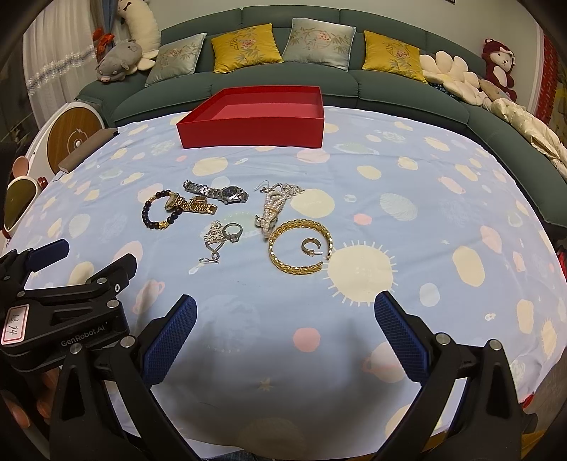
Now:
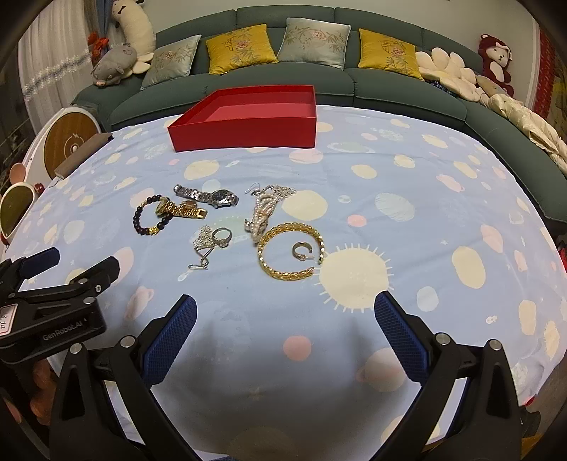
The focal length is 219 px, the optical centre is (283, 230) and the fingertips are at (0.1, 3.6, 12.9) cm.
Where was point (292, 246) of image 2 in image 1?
[301, 242]
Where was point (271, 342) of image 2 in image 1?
[281, 334]
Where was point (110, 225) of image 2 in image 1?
[117, 219]
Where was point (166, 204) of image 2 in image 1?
[176, 199]
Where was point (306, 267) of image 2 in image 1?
[315, 262]
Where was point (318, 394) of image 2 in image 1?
[326, 385]
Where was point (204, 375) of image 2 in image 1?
[214, 366]
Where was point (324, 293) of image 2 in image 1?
[332, 287]
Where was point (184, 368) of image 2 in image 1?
[194, 360]
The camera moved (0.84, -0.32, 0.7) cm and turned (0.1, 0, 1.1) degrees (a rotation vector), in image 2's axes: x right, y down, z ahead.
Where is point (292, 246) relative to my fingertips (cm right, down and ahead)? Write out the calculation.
Match in image 1: (301, 242)
Lens distortion: small
Corrected for the turn = (301, 242) rotated by (-0.1, 0, -1.1) degrees = (301, 242)
Disparity in x = 301 - 292 = 9 px, too small to triangulate
Depth ≈ 19.4 cm
Right of the camera = (x - centre x) × depth / focal length = (292 - 283) × 19.4 / 219 = 0.8 cm
Down from the camera = (y - centre y) × depth / focal length = (246 - 230) × 19.4 / 219 = 1.4 cm
From the fingertips = (right, down, depth) - fingertips = (0.8, 1.4, 19.4) - (0.1, 3.6, 12.9) = (0.7, -2.2, 6.5) cm
Is that point where the fingertips would close? no
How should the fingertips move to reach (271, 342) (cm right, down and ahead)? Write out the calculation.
Match in image 1: (281, 334)
Lens distortion: too large to triangulate
Depth ≈ 13.9 cm
Right of the camera ≈ -0.9 cm
Down from the camera ≈ 7.9 cm
From the fingertips = (right, down, depth) - fingertips = (-0.9, 7.9, 13.9) - (0.1, 3.6, 12.9) = (-1.0, 4.3, 1.0) cm
Is that point where the fingertips would close? no
